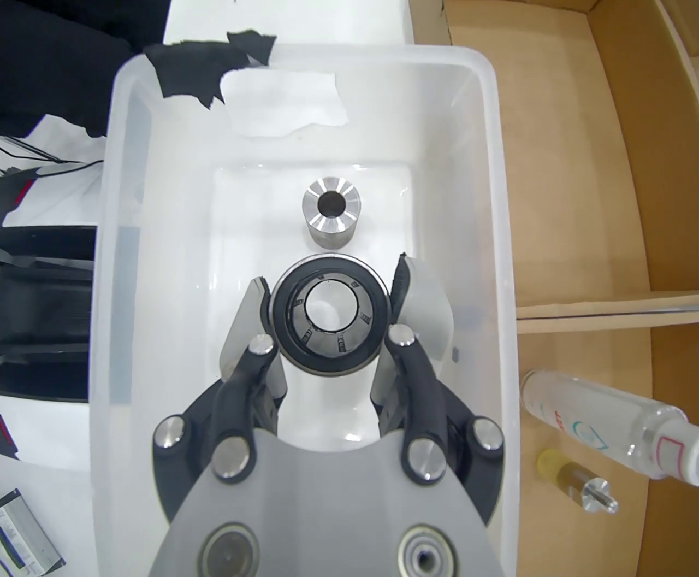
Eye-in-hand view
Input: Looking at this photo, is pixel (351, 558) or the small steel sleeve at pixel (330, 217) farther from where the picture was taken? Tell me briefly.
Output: The small steel sleeve at pixel (330, 217) is deeper.
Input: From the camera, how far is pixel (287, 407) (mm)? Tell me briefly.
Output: It's 204 mm away.
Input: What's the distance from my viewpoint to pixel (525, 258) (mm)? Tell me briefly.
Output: It's 212 mm away.
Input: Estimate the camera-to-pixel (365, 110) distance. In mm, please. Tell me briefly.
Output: That's 166 mm.
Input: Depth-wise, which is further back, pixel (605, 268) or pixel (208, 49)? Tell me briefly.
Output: My answer is pixel (605, 268).
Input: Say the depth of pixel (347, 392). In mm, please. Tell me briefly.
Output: 205 mm, roughly.
